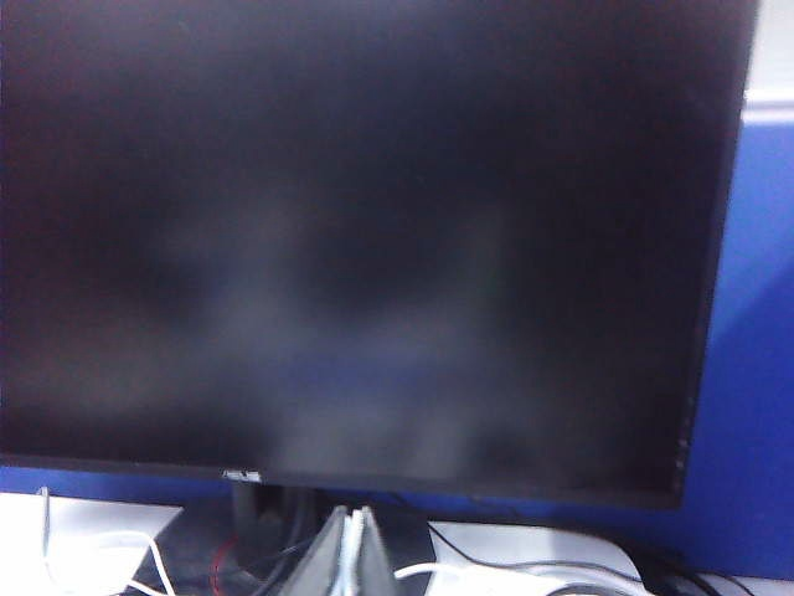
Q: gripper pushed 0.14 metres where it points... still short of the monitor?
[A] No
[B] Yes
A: [B]
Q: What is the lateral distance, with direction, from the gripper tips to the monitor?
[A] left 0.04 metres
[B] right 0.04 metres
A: [A]
